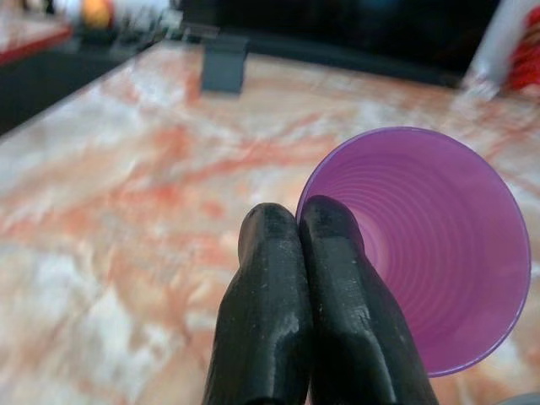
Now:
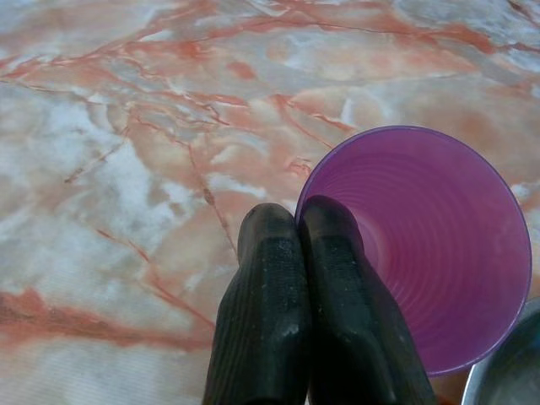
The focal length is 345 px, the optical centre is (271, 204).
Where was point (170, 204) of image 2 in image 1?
[152, 347]
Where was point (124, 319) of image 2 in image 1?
out of view
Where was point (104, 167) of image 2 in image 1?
[87, 316]
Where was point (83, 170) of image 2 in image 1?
[66, 321]
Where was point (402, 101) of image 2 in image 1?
hidden
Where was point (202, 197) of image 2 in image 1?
[182, 337]
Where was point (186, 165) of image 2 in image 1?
[166, 305]
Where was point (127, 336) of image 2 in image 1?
out of view
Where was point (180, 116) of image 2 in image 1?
[160, 256]
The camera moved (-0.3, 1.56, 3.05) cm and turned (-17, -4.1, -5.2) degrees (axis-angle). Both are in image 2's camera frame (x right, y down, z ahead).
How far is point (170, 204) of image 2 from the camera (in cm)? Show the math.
Same point in image 1: (152, 347)
Lens distortion: small
With the camera's turn undone = (152, 347) rotated by (17, 4.1, 5.2) degrees = (179, 227)
Parallax in y = 227 − 204 = 23 px
Pixels from centre = 227 − 204 = 23 px
Depth = (focal length × move down − pixels from centre × move ahead) ÷ parallax = (345 × 1.56 − 23 × 3.05) ÷ 23 = (538.2 − 70.15) ÷ 23 = 468.05 ÷ 23 = 20.4 cm
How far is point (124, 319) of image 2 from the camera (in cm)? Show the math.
Same point in image 1: out of view, so can't triangulate
Depth ≈ 16.3 cm
